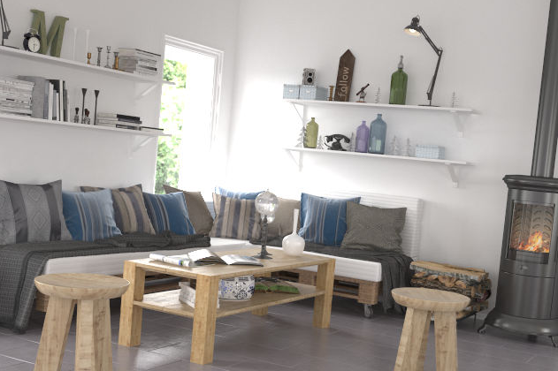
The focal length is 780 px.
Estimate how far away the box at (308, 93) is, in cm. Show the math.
Endpoints: (283, 91), (328, 93)
Physical span ≈ 40.2 cm
Span in the image = √((328 - 283)² + (93 - 91)²) = 45 px
Distance from the camera = focal length · physical span / span in the image = 780 · 40.2 / 45 = 696.8 cm
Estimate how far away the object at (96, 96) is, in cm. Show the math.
Endpoints: (96, 89), (96, 125)
Physical span ≈ 25.9 cm
Span in the image = 125 - 89 = 36 px
Distance from the camera = focal length · physical span / span in the image = 780 · 25.9 / 36 = 561.2 cm
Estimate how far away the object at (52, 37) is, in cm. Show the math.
Endpoints: (61, 16), (52, 56)
Physical span ≈ 28.1 cm
Span in the image = √((61 - 52)² + (56 - 16)²) = 41 px
Distance from the camera = focal length · physical span / span in the image = 780 · 28.1 / 41 = 534.6 cm
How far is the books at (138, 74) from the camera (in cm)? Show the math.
Endpoints: (124, 71), (156, 74)
Physical span ≈ 25.3 cm
Span in the image = √((156 - 124)² + (74 - 71)²) = 32 px
Distance from the camera = focal length · physical span / span in the image = 780 · 25.3 / 32 = 616.7 cm
